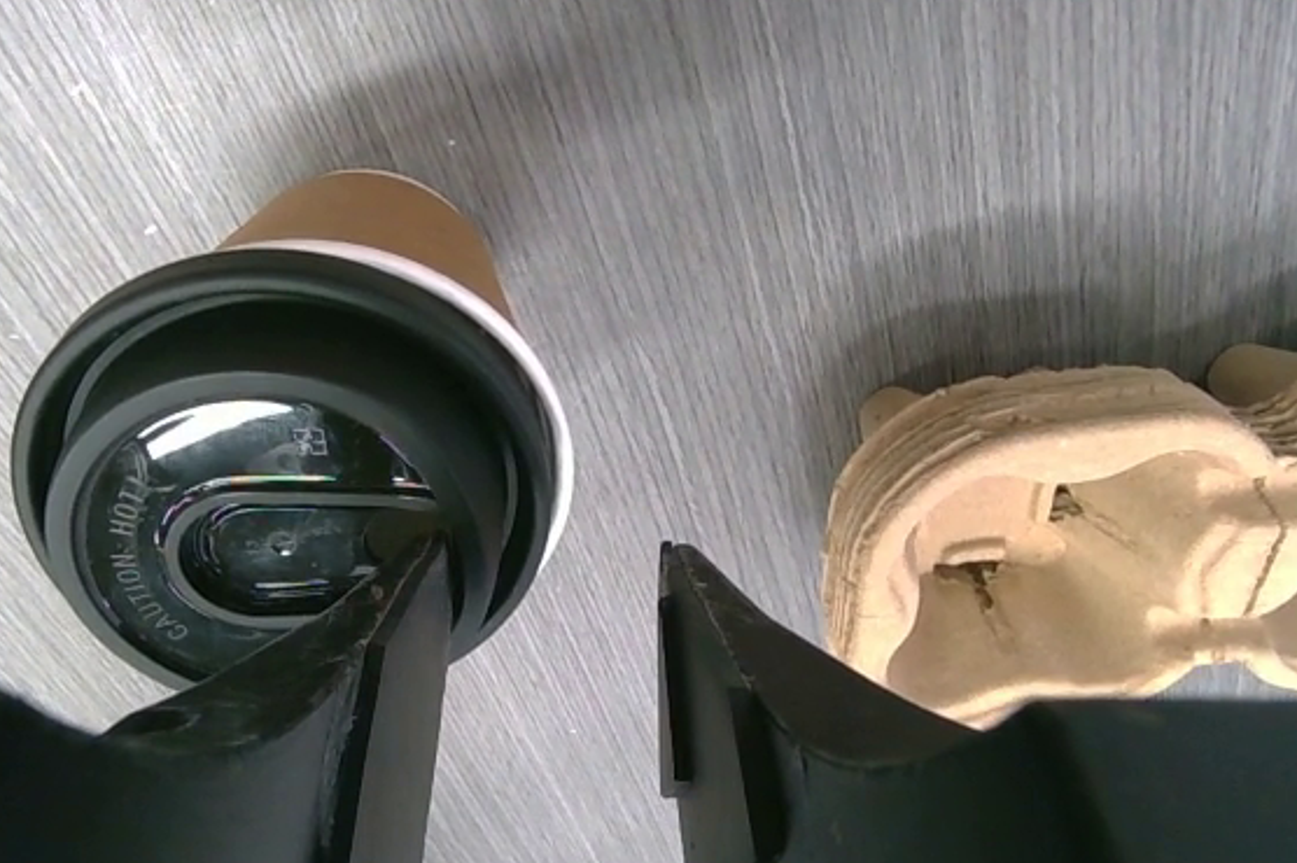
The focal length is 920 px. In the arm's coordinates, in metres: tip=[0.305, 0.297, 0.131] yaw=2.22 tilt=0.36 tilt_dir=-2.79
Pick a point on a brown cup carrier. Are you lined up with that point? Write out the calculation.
Brown cup carrier: pixel (1083, 530)
Going straight down, the gripper lands at: (547, 521)
Error right in the image: about 0.163 m
Error up in the image: about -0.063 m
Image right, in the arm's axes = (cos(yaw), sin(yaw)) = (cos(2.22), sin(2.22)) = (-0.605, 0.797)
Image up, in the arm's axes = (-sin(yaw), cos(yaw)) = (-0.797, -0.605)
Move = error right * image right + error up * image up = 0.163 * (-0.605, 0.797) + (-0.063) * (-0.797, -0.605) = (-0.048, 0.168) m
New position = tip + move = (0.305, 0.297) + (-0.048, 0.168) = (0.257, 0.465) m
Distance to move = sqrt((-0.048)^2 + 0.168^2) = 0.175 m
Lined up (within 0.02 m)? 0.175 >= 0.02, so no
